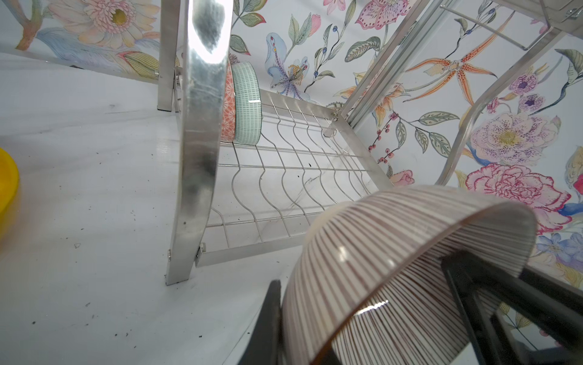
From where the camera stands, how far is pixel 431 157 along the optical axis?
21.94 inches

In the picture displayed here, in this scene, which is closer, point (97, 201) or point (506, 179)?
point (97, 201)

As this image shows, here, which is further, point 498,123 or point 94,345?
point 498,123

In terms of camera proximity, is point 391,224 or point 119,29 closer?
point 391,224

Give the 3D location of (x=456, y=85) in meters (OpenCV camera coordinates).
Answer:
(0.419, -0.213, 0.509)

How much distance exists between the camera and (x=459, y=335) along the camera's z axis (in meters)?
0.109

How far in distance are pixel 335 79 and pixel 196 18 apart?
1.900ft

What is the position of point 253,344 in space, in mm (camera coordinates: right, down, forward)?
(-10, 47, 61)

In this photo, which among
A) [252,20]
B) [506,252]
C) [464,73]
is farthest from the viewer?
[464,73]

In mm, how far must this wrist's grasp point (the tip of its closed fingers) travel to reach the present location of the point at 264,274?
170

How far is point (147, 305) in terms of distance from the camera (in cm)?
18.6

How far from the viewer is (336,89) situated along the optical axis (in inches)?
24.80

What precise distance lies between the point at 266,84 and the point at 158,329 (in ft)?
1.638

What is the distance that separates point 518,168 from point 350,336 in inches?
21.79

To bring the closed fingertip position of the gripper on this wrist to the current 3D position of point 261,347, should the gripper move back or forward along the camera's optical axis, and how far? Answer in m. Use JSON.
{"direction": "back", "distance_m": 0.034}

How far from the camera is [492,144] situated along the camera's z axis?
45.9 cm

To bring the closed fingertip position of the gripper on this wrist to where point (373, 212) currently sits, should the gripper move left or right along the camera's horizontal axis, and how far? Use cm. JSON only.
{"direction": "right", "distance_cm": 3.0}

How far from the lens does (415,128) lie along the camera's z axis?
58.8cm

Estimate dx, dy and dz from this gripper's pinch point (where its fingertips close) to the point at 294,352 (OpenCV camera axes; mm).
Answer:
(2, -5, -36)

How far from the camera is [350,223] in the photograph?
0.235 ft

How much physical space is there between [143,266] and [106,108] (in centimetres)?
23.0

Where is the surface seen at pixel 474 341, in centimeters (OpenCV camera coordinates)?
(8.9, 7.3, 9.8)

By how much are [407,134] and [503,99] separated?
0.204m

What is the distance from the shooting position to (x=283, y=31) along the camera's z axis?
45.5 cm

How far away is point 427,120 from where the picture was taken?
56.3cm

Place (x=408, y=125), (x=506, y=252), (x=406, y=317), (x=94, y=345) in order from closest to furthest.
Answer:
1. (x=506, y=252)
2. (x=406, y=317)
3. (x=94, y=345)
4. (x=408, y=125)

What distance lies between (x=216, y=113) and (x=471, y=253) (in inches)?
5.73
